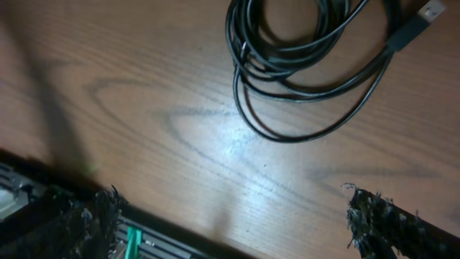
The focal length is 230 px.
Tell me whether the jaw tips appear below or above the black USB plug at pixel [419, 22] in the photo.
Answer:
Below.
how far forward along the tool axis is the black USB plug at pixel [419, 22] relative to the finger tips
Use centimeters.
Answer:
12.1 centimeters.
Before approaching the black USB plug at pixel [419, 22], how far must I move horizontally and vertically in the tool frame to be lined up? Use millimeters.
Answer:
Right by 144 millimeters, then up by 71 millimeters.
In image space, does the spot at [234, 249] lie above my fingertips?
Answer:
No.
